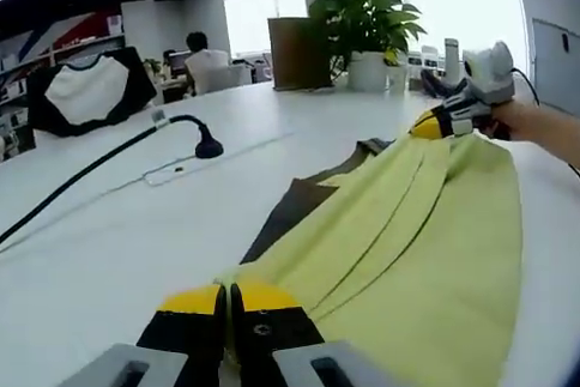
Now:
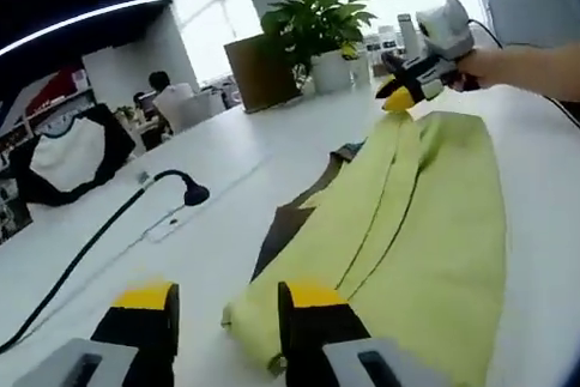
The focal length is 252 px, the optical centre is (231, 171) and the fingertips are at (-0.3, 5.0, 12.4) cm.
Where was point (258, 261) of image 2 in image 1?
[263, 230]
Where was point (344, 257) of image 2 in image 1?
[359, 244]
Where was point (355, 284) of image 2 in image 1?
[366, 278]
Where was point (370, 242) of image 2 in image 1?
[388, 236]
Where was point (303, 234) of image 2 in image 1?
[319, 213]
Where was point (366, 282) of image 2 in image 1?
[379, 278]
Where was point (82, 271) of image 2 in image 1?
[67, 199]
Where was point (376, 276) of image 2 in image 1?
[390, 273]
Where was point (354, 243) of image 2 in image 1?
[370, 233]
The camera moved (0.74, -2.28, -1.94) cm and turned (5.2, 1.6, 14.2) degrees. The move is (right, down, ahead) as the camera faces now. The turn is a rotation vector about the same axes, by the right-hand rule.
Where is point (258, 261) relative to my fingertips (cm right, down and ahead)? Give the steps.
Same point in image 1: (263, 230)
Lens distortion: too large to triangulate
Depth by eye ≈ 19.6 cm
Right of the camera ≈ 2.2 cm
Down from the camera ≈ 7.3 cm
Offset = (right, down, depth) - fingertips = (2.2, 7.3, 19.6) - (-0.3, 5.0, 12.4) = (2.5, 2.3, 7.2) cm
Between the fingers? no
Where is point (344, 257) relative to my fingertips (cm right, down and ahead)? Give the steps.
Same point in image 1: (359, 244)
Lens distortion: too large to triangulate
Depth by eye ≈ 15.6 cm
Right of the camera ≈ 7.9 cm
Down from the camera ≈ 5.9 cm
Offset = (right, down, depth) - fingertips = (7.9, 5.9, 15.6) - (-0.3, 5.0, 12.4) = (8.2, 0.9, 3.2) cm
Between the fingers? no
